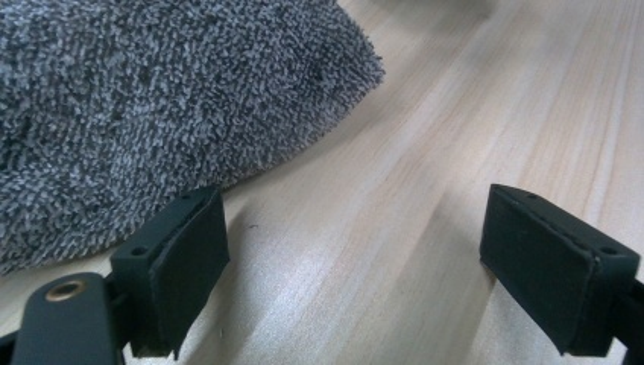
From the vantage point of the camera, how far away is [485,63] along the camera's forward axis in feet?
0.483

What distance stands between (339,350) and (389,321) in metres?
0.017

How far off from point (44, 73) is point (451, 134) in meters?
0.128

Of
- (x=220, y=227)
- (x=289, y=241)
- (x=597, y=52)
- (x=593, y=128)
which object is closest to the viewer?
(x=220, y=227)

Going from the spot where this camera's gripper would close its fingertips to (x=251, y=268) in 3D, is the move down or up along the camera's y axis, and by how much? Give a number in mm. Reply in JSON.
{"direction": "down", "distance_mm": 19}

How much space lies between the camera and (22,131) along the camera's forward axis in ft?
0.274

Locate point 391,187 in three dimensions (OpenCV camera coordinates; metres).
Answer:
(0.024, 0.002, 0.117)

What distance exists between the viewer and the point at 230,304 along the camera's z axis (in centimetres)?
9.7

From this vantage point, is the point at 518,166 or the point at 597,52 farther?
the point at 597,52

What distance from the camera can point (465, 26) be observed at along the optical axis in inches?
6.26

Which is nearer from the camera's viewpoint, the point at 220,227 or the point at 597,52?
the point at 220,227

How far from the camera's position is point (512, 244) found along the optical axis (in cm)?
7.9

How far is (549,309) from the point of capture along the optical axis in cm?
6.9

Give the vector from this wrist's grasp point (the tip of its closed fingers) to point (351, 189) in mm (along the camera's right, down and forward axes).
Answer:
(1, -5, 3)

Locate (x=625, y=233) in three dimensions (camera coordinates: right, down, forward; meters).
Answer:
(0.101, 0.017, 0.109)

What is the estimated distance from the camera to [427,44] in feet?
0.499

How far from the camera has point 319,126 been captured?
11.3cm

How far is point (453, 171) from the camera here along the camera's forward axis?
12.0cm

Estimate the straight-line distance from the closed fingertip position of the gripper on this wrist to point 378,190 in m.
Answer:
0.012

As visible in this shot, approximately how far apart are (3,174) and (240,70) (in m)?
0.068

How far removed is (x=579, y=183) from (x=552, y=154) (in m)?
0.014

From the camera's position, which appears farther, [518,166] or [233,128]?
[518,166]

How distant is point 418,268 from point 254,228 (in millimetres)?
54

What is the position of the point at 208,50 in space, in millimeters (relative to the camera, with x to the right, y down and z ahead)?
(-32, -37, 92)

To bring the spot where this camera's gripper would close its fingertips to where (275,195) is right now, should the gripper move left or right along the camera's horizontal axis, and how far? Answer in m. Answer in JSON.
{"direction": "left", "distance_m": 0.026}

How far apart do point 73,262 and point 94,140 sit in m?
0.034

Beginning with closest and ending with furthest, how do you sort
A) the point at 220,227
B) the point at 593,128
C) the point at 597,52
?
the point at 220,227 < the point at 593,128 < the point at 597,52
